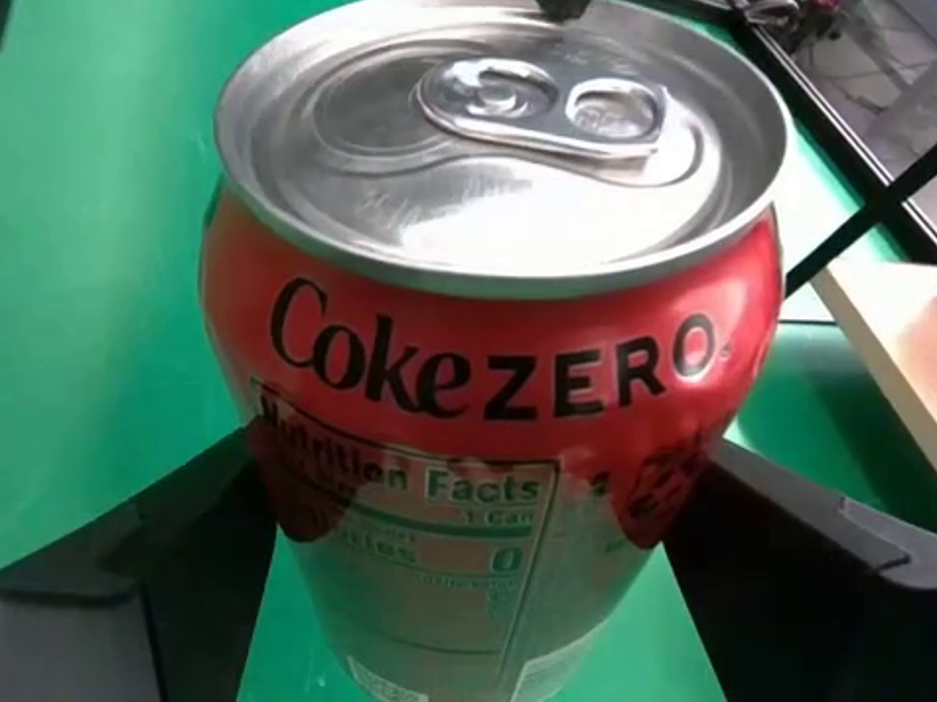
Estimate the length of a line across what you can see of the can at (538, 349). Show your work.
Real span ≈ 5.6 cm
Edge pixels: (212, 336), (762, 359)
Span in the image = sqrt((762 - 212)^2 + (359 - 336)^2) = 550 px
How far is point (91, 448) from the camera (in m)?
0.190
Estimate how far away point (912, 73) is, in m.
2.786
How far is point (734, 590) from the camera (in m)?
0.080
